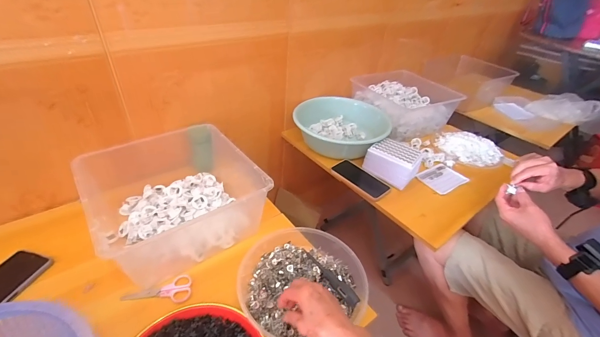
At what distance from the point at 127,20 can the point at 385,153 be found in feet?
2.170

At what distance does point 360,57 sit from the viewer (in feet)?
3.513

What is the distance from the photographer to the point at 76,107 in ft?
1.922

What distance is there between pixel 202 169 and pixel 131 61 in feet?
0.973

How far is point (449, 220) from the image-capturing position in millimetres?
716

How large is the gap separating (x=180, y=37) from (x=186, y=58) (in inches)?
1.94

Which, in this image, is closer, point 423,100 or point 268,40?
point 268,40

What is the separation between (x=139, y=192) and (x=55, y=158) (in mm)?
176

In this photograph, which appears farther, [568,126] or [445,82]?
[445,82]

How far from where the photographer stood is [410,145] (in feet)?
3.111

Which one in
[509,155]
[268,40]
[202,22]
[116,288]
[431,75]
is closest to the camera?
[116,288]

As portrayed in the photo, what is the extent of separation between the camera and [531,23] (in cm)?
149.8

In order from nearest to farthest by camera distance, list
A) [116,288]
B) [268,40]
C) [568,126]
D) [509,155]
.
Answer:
[116,288], [268,40], [509,155], [568,126]

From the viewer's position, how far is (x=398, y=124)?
36.81 inches

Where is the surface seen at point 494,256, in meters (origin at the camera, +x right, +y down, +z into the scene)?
(0.466, 0.210, 0.681)

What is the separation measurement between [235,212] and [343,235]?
2.476ft

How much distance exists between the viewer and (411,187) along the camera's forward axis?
2.611ft

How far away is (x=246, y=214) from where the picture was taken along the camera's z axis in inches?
24.61

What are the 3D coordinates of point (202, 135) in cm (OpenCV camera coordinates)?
(-24.8, -8.3, 72.6)

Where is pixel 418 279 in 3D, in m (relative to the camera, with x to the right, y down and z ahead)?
(0.437, 0.407, 1.046)

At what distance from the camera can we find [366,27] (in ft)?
3.308

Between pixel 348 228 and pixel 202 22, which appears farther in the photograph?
pixel 348 228

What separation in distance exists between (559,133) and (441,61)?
1.783ft
